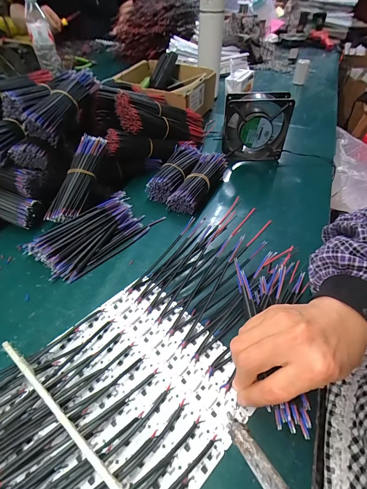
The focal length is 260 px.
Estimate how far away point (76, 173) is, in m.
0.40
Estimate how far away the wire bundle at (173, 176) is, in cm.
49.8
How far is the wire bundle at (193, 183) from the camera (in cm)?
47.1
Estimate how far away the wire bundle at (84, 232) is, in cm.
39.1
